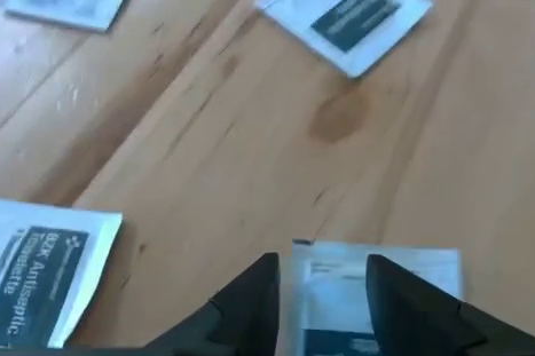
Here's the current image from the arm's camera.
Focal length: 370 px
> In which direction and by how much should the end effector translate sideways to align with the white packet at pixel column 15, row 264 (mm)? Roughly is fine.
100 mm left
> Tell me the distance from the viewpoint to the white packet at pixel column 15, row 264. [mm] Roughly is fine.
approximately 118 mm
